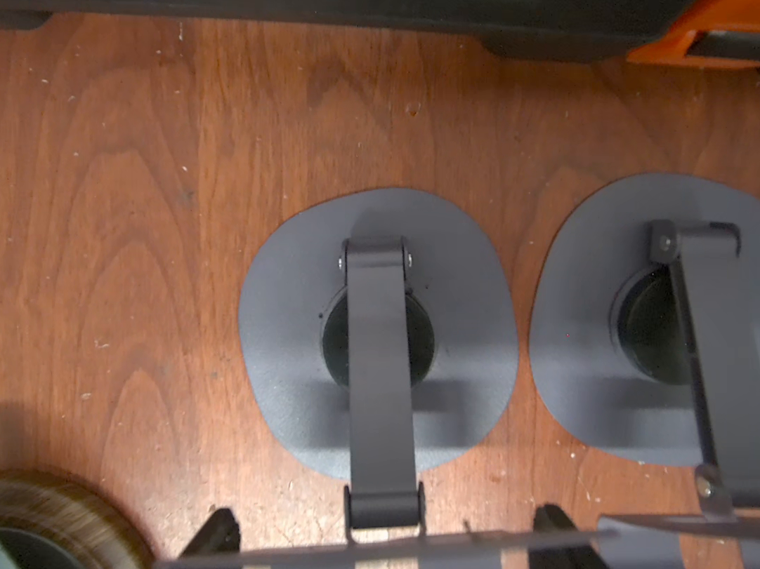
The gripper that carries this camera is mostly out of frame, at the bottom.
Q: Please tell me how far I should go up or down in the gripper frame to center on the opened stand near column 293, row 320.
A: up by 0.9 cm
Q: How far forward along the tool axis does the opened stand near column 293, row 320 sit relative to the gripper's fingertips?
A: 6.1 cm
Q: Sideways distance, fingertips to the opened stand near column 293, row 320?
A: left by 3.1 cm
